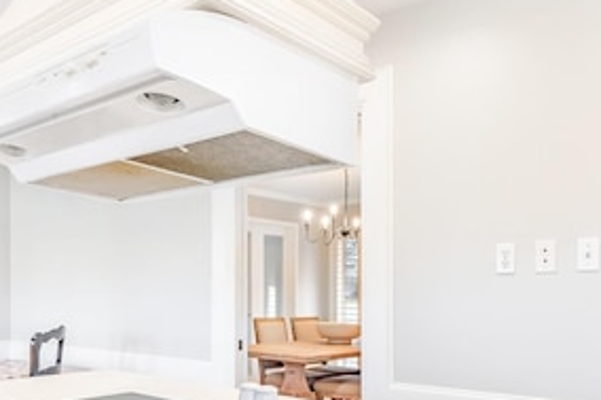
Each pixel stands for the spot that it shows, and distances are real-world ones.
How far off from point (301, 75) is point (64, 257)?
366 cm

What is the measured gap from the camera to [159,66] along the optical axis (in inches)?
40.2

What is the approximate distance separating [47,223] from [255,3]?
3899mm

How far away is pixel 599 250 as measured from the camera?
87.1 inches

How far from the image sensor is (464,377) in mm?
2422

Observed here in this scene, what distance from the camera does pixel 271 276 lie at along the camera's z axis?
7658 mm

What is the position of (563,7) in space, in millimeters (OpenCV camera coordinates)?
(879, -635, 2400)

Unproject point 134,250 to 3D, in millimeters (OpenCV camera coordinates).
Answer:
(-1085, 334, 4022)

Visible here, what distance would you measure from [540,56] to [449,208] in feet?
1.98

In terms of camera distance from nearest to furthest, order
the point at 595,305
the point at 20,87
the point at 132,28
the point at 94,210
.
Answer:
the point at 132,28 → the point at 20,87 → the point at 595,305 → the point at 94,210

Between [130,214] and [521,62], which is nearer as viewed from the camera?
[521,62]

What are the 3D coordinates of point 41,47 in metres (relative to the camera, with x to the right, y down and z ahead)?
(-0.57, -0.33, 1.40)

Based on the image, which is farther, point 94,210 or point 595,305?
point 94,210

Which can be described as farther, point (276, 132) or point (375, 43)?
point (375, 43)

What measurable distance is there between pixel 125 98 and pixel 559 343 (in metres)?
1.77

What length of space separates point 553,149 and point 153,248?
95.2 inches

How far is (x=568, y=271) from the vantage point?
2.27 meters

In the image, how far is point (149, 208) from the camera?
3.96 metres

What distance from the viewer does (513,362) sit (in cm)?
233

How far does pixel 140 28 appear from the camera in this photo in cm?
104

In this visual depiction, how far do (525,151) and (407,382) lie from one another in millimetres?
976

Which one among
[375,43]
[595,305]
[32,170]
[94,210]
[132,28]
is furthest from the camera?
[94,210]

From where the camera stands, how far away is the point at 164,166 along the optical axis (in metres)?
1.57
